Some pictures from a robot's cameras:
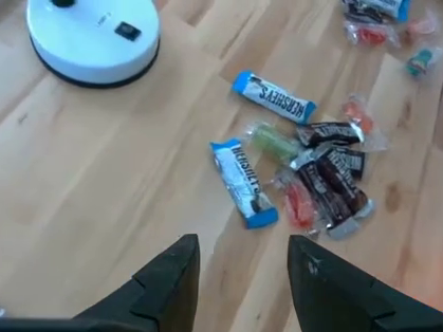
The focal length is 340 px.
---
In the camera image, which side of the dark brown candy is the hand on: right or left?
left
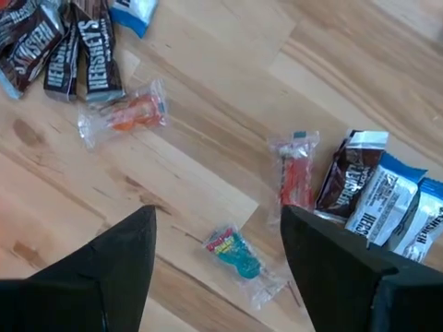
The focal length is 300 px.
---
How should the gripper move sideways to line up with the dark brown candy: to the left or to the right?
left
